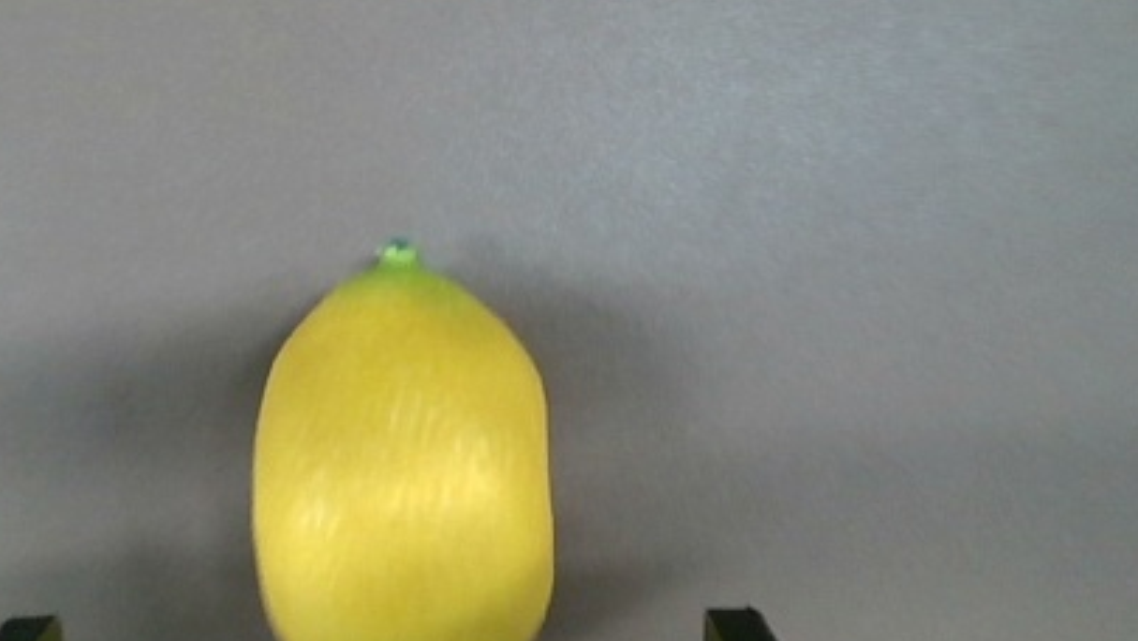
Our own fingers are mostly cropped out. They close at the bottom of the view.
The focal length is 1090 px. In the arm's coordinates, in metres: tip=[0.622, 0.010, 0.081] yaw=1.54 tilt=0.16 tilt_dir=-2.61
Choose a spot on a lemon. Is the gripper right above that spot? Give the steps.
Lemon: pixel (400, 482)
Where the gripper would land: (413, 565)
Error right in the image ≈ -0.001 m
Error up in the image ≈ 0.015 m
Image right, in the arm's axes = (cos(yaw), sin(yaw)) = (cos(1.54), sin(1.54)) = (0.031, 1.000)
Image up, in the arm's axes = (-sin(yaw), cos(yaw)) = (-1.000, 0.031)
Move = error right × image right + error up × image up = -0.001 × (0.031, 1.000) + 0.015 × (-1.000, 0.031) = (-0.015, -0.001) m
Goal = tip + move = (0.622, 0.010) + (-0.015, -0.001) = (0.607, 0.009) m
Length of the move = √((-0.015)² + (-0.001)²) = 0.015 m
Lined up (within 0.02 m)? 0.015 < 0.02, so yes
